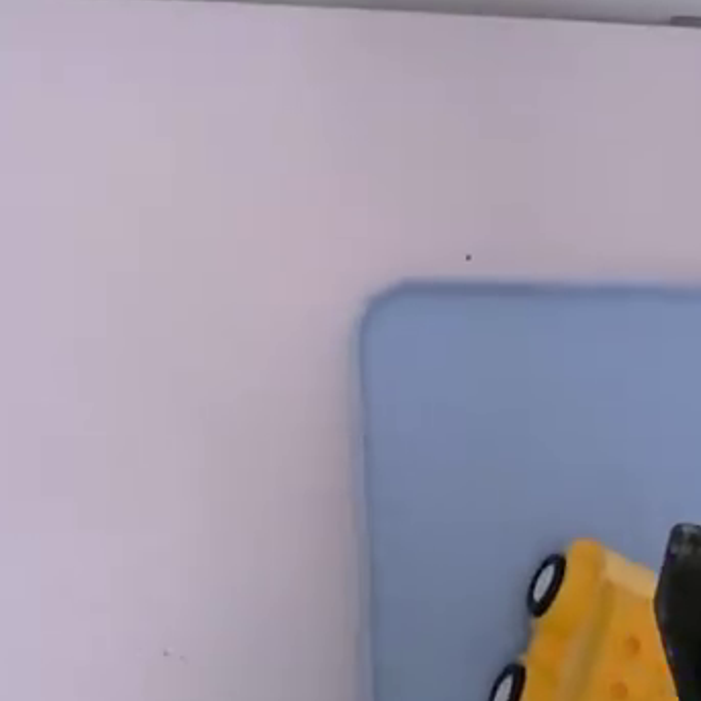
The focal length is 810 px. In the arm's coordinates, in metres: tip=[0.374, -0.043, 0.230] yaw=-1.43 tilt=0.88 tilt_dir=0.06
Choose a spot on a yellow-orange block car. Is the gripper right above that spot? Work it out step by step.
Yellow-orange block car: at (593, 661)
Spot straight below the gripper: (259, 625)
Error right in the image ≈ 0.123 m
Error up in the image ≈ -0.014 m
Image right, in the arm's axes = (cos(yaw), sin(yaw)) = (cos(-1.43), sin(-1.43)) = (0.140, -0.990)
Image up, in the arm's axes = (-sin(yaw), cos(yaw)) = (0.990, 0.140)
Move = error right * image right + error up * image up = 0.123 * (0.140, -0.990) + (-0.014) * (0.990, 0.140) = (0.003, -0.124) m
Goal = tip + move = (0.374, -0.043) + (0.003, -0.124) = (0.377, -0.167) m
Length of the move = sqrt(0.003^2 + (-0.124)^2) = 0.124 m
Lined up (within 0.02 m)? 0.124 >= 0.02, so no
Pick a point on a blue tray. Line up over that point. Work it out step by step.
Blue tray: at (569, 395)
Spot straight below the gripper: (259, 625)
Error right in the image ≈ 0.151 m
Error up in the image ≈ 0.103 m
Image right, in the arm's axes = (cos(yaw), sin(yaw)) = (cos(-1.43), sin(-1.43)) = (0.140, -0.990)
Image up, in the arm's axes = (-sin(yaw), cos(yaw)) = (0.990, 0.140)
Move = error right * image right + error up * image up = 0.151 * (0.140, -0.990) + 0.103 * (0.990, 0.140) = (0.123, -0.135) m
Goal = tip + move = (0.374, -0.043) + (0.123, -0.135) = (0.497, -0.178) m
Length of the move = sqrt(0.123^2 + (-0.135)^2) = 0.183 m
Lined up before the move (within 0.02 m)? 0.183 >= 0.02, so no
